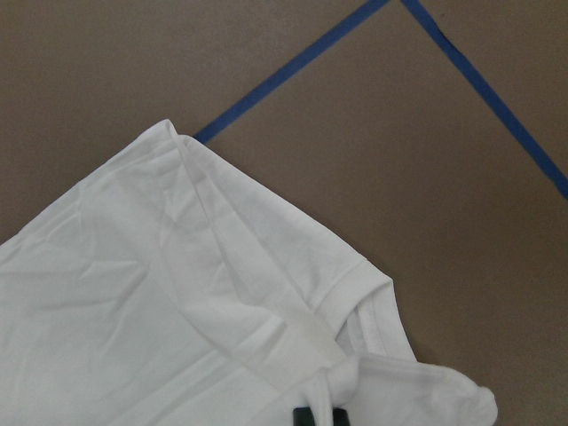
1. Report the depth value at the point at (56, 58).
Roughly 32.2 cm.
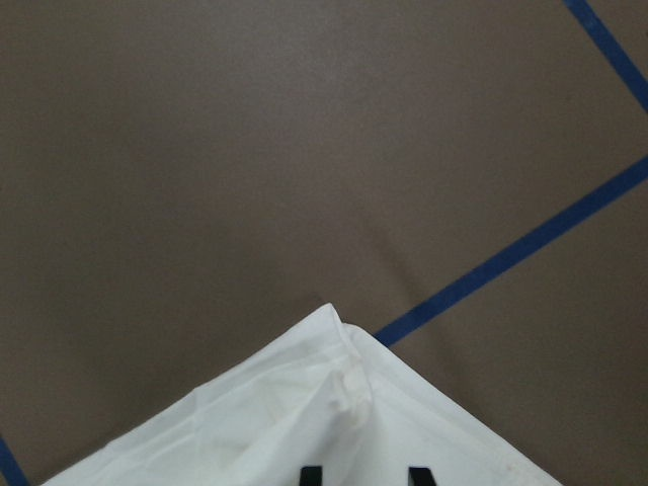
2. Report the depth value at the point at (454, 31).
Roughly 25.4 cm.
